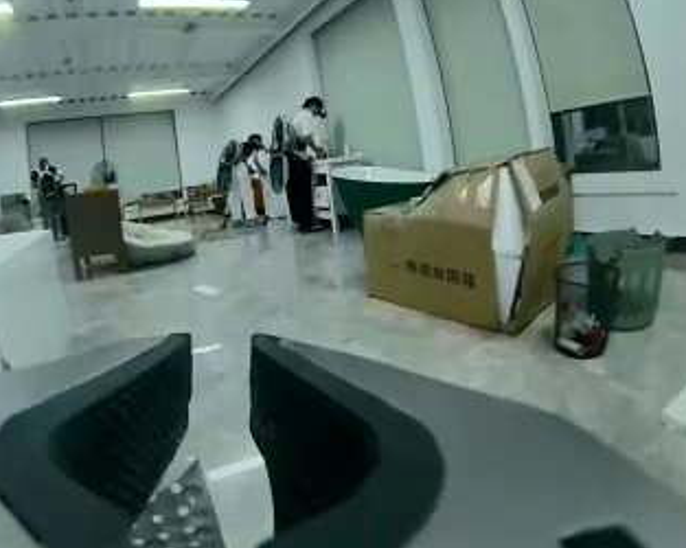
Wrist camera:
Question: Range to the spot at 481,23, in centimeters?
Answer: 235.9 centimeters

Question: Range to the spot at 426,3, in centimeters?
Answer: 259.7 centimeters

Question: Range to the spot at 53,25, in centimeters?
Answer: 202.1 centimeters

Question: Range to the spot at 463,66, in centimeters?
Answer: 265.8 centimeters

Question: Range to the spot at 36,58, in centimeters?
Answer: 252.8 centimeters

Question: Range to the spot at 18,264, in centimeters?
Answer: 74.6 centimeters

